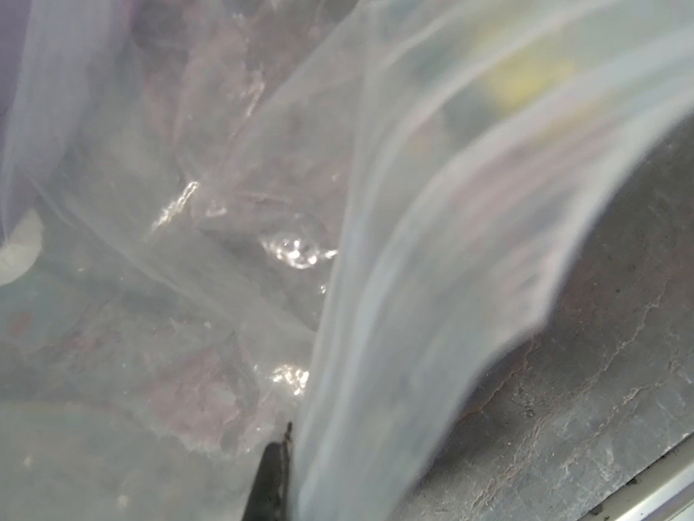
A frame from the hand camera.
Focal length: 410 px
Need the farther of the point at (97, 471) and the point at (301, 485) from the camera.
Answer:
I'd go with the point at (97, 471).
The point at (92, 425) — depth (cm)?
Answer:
Somewhere near 23.0 centimetres.
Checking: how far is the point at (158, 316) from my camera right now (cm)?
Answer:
About 24.4 centimetres.
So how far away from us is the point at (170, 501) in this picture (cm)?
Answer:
Approximately 23.7 centimetres.
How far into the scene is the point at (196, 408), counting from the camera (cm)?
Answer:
Maybe 24.5 centimetres.
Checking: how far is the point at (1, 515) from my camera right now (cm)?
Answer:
21.5 centimetres or so.
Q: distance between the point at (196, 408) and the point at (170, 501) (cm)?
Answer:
Estimated: 5.1 centimetres.
